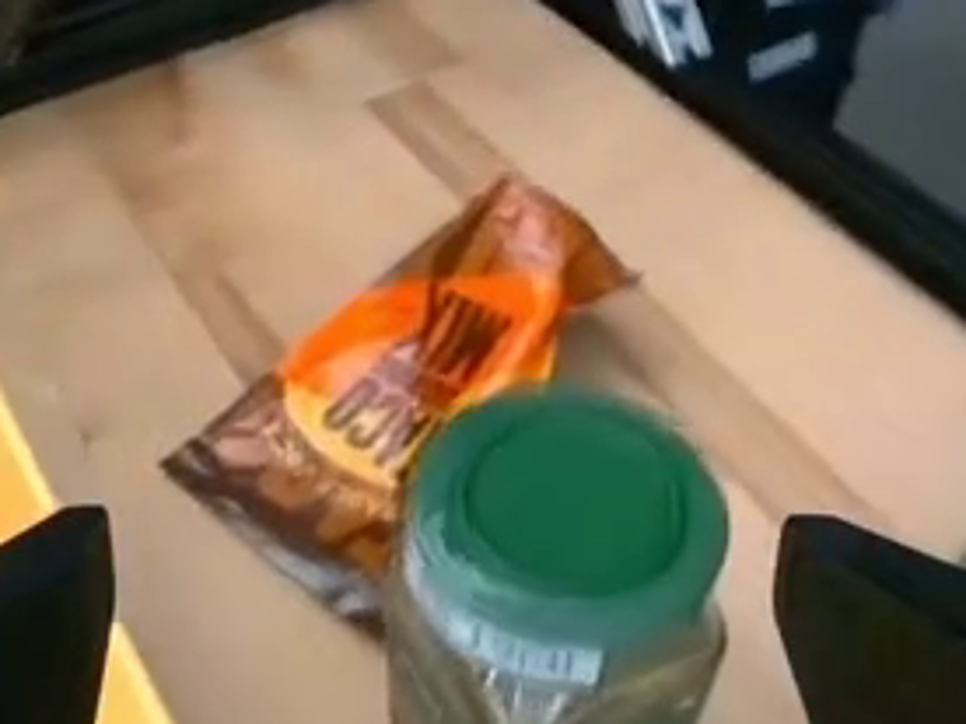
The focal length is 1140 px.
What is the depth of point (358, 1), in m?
0.449
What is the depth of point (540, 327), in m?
0.288
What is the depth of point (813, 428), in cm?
29.7
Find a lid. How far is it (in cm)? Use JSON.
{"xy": [565, 515], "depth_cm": 16.0}
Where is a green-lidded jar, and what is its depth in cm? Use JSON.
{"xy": [558, 624], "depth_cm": 15.3}
